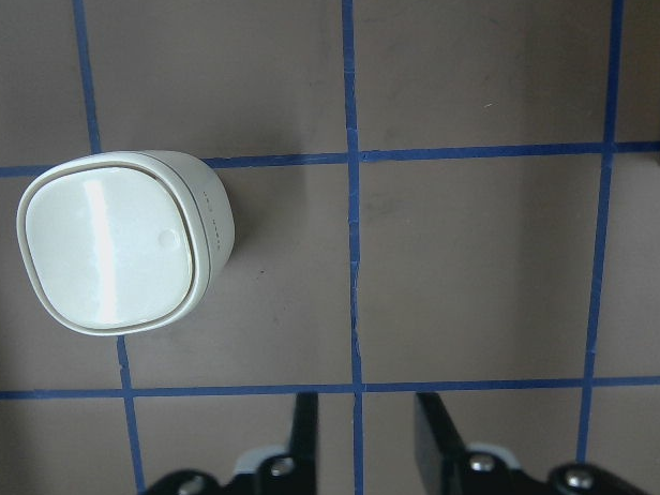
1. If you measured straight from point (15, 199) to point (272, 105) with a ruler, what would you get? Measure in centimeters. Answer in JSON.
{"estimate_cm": 26.9}
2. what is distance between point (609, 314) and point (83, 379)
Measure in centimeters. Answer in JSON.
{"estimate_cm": 55.0}
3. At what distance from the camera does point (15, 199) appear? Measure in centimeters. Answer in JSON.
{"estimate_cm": 48.4}
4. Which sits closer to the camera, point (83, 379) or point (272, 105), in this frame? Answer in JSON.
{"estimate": "point (272, 105)"}
